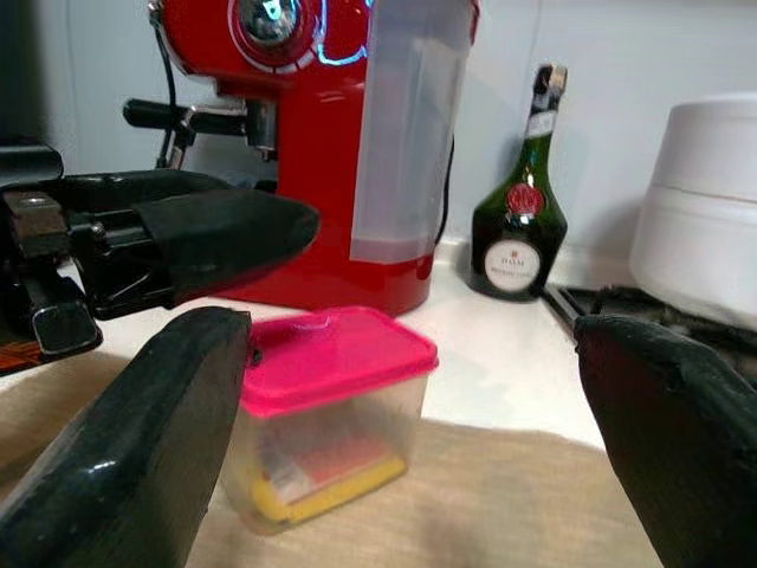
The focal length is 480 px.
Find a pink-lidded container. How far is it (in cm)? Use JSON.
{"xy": [335, 389], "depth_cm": 17.7}
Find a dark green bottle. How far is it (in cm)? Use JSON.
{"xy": [518, 221], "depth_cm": 49.3}
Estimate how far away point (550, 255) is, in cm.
50.3
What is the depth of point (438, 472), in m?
0.233
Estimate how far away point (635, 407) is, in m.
0.078
